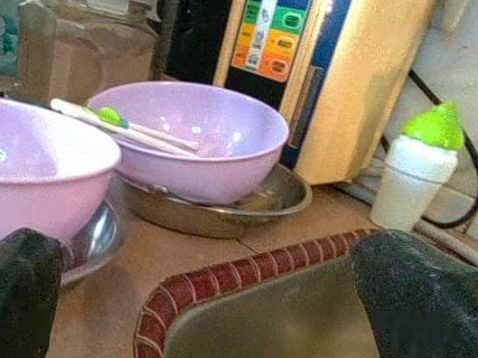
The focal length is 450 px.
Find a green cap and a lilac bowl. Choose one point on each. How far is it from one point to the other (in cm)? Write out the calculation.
Green cap: at (437, 126), depth ≈ 37.0 cm
Lilac bowl: at (240, 134), depth ≈ 35.7 cm
Difference across the image ≈ 16.5 cm
Depth difference = 37.0 - 35.7 = 1.3 cm
Total distance = sqrt(difference across the image^2 + depth difference^2) = sqrt(16.5^2 + 1.3^2) = 16.6 cm
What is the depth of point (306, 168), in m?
0.40
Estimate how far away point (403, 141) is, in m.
0.38
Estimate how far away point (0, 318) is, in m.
0.07
